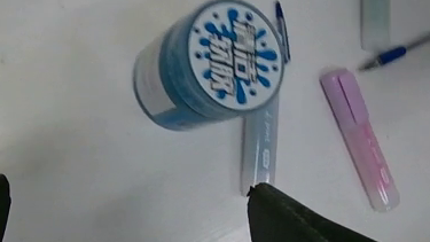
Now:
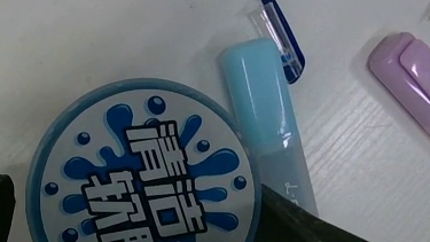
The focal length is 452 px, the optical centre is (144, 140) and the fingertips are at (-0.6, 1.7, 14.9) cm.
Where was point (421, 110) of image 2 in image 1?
[342, 112]
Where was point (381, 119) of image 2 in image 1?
[319, 113]
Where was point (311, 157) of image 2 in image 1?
[280, 117]
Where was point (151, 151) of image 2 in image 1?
[241, 35]
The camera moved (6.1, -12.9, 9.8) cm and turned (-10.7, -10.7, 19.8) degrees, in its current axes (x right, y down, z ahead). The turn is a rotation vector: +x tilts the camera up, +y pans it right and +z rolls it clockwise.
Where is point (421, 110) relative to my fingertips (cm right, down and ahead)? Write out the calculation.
Same point in image 1: (342, 112)
Lens distortion: small
With the camera's turn undone = (342, 112) rotated by (10.7, 10.7, -19.8) degrees = (423, -74)
Shift in y = -74 - 110 = -184 px
Pixels from centre = -74 - 140 = -214 px
Depth = (focal length * move down - pixels from centre * move ahead) / shift = (452 * (-12.9) - (-214) * 9.8) / (-184) = (-5830.8 - (-2097.2)) / (-184) = -3733.6 / (-184) = 20.3 cm
Right of the camera ≈ 12.6 cm
Down from the camera ≈ -1.4 cm
Offset = (right, down, depth) - fingertips = (12.6, -1.4, 20.3) - (-0.6, 1.7, 14.9) = (13.2, -3.1, 5.4) cm
Between the fingers? no
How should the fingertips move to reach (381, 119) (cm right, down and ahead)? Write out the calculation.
Same point in image 1: (319, 113)
Lens distortion: small
With the camera's turn undone = (319, 113) rotated by (10.7, 10.7, -19.8) degrees = (395, -62)
Shift in y = -62 - 119 = -181 px
Pixels from centre = -62 - 140 = -202 px
Depth = (focal length * move down - pixels from centre * move ahead) / shift = (452 * (-12.9) - (-202) * 9.8) / (-181) = (-5830.8 - (-1979.6)) / (-181) = -3851.2 / (-181) = 21.3 cm
Right of the camera = (x - centre x) * depth / focal length = (381 - 144) * 21.3 / 452 = 11.2 cm
Down from the camera = (y - centre y) * depth / focal length = (119 - 140) * 21.3 / 452 = -1.0 cm
Offset = (right, down, depth) - fingertips = (11.2, -1.0, 21.3) - (-0.6, 1.7, 14.9) = (11.8, -2.7, 6.4) cm
Between the fingers? no
